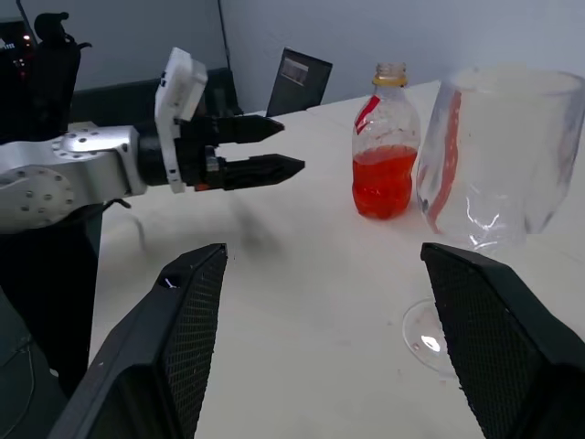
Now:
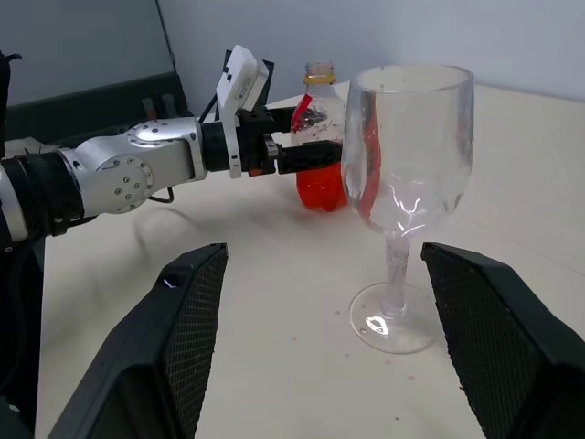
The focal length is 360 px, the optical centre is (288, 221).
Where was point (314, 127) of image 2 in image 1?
[379, 130]
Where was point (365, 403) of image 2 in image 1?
[416, 424]
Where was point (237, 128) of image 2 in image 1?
moved
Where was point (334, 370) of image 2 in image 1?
[383, 384]
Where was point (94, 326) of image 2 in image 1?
hidden
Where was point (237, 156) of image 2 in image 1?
moved
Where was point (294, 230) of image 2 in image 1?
[346, 234]
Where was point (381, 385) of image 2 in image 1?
[434, 407]
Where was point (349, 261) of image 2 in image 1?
[403, 271]
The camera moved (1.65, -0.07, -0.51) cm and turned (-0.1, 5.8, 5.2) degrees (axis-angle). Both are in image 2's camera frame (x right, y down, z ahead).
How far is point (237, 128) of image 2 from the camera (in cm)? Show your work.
In image 1: it moved, so can't triangulate
Depth by eye ≈ 33.0 cm
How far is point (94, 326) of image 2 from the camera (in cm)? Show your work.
In image 1: hidden, so can't triangulate
Depth by eye ≈ 29.2 cm
